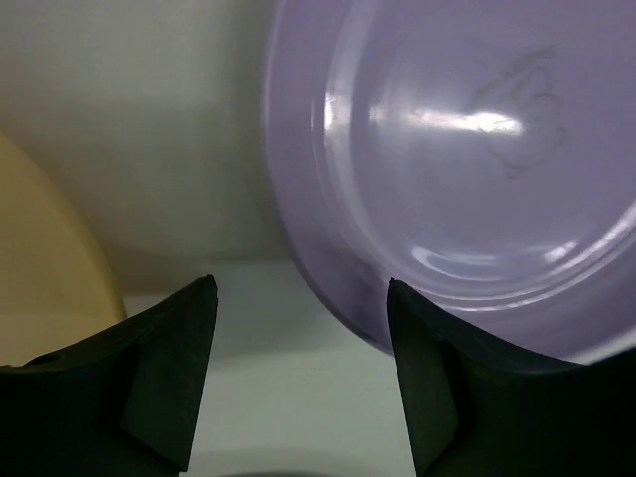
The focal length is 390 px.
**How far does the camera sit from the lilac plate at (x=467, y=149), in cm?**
14.1 centimetres

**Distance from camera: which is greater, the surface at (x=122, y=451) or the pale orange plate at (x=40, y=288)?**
the pale orange plate at (x=40, y=288)

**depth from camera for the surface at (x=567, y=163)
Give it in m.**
0.150 metres

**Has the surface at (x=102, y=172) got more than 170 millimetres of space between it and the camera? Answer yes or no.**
no

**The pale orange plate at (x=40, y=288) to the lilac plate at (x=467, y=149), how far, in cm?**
15.6 centimetres

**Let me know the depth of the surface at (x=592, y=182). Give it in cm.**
15.5 centimetres

